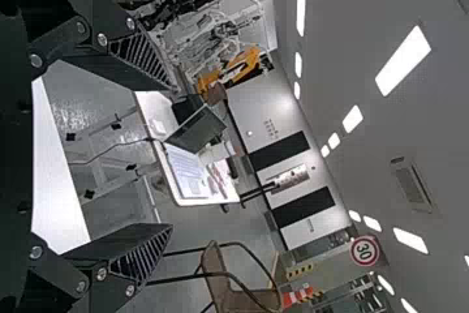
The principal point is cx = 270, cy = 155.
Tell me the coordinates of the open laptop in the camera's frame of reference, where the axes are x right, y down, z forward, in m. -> (-0.318, -0.119, 1.262)
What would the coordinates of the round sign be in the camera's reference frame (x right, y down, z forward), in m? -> (1.506, 1.538, 4.520)
